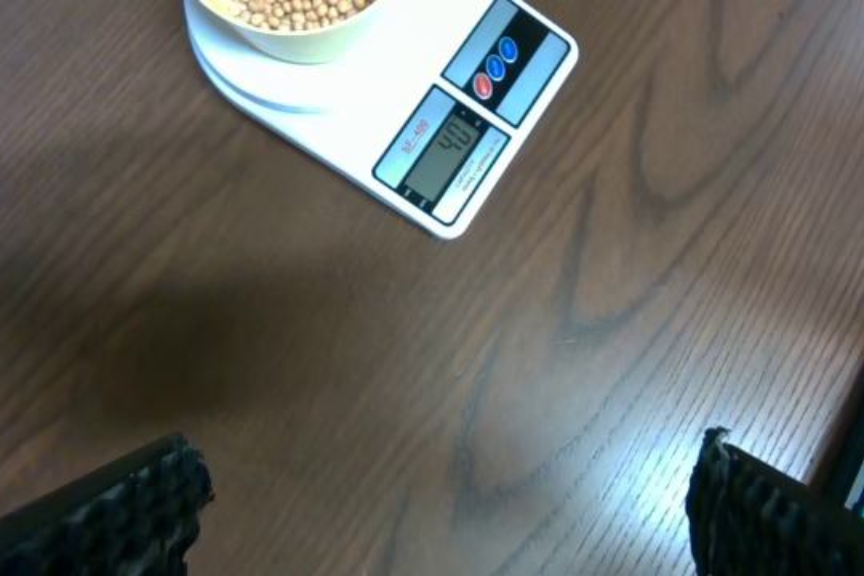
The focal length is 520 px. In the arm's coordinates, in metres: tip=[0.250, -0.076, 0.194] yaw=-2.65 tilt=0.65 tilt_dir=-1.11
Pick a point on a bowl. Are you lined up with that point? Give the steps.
Bowl: at (308, 47)
Where the gripper would land if it went straight down: (441, 418)
Offset right in the picture ≈ -0.068 m
Offset up in the picture ≈ 0.178 m
Picture right, in the arm's axes = (cos(yaw), sin(yaw)) = (cos(-2.65), sin(-2.65)) = (-0.882, -0.472)
Picture up, in the arm's axes = (-sin(yaw), cos(yaw)) = (0.472, -0.882)
Move = offset right × picture right + offset up × picture up = -0.068 × (-0.882, -0.472) + 0.178 × (0.472, -0.882) = (0.144, -0.125) m
New position = tip + move = (0.250, -0.076) + (0.144, -0.125) = (0.394, -0.201) m
Length of the move = √(0.144² + (-0.125)²) = 0.191 m
Lined up (within 0.02 m)? 0.191 ≥ 0.02, so no
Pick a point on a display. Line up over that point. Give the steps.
Display: at (453, 143)
Where the gripper would land if it went straight down: (441, 418)
Offset right in the picture ≈ 0.004 m
Offset up in the picture ≈ 0.156 m
Picture right, in the arm's axes = (cos(yaw), sin(yaw)) = (cos(-2.65), sin(-2.65)) = (-0.882, -0.472)
Picture up, in the arm's axes = (-sin(yaw), cos(yaw)) = (0.472, -0.882)
Move = offset right × picture right + offset up × picture up = 0.004 × (-0.882, -0.472) + 0.156 × (0.472, -0.882) = (0.070, -0.139) m
New position = tip + move = (0.250, -0.076) + (0.070, -0.139) = (0.320, -0.215) m
Length of the move = √(0.070² + (-0.139)²) = 0.156 m
Lined up already (within 0.02 m)? 0.156 ≥ 0.02, so no
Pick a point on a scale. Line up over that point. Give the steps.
Scale: at (413, 114)
Where the gripper would land if it went straight down: (441, 418)
Offset right in the picture ≈ -0.019 m
Offset up in the picture ≈ 0.172 m
Picture right, in the arm's axes = (cos(yaw), sin(yaw)) = (cos(-2.65), sin(-2.65)) = (-0.882, -0.472)
Picture up, in the arm's axes = (-sin(yaw), cos(yaw)) = (0.472, -0.882)
Move = offset right × picture right + offset up × picture up = -0.019 × (-0.882, -0.472) + 0.172 × (0.472, -0.882) = (0.098, -0.143) m
New position = tip + move = (0.250, -0.076) + (0.098, -0.143) = (0.348, -0.219) m
Length of the move = √(0.098² + (-0.143)²) = 0.173 m
Lined up already (within 0.02 m)? 0.173 ≥ 0.02, so no
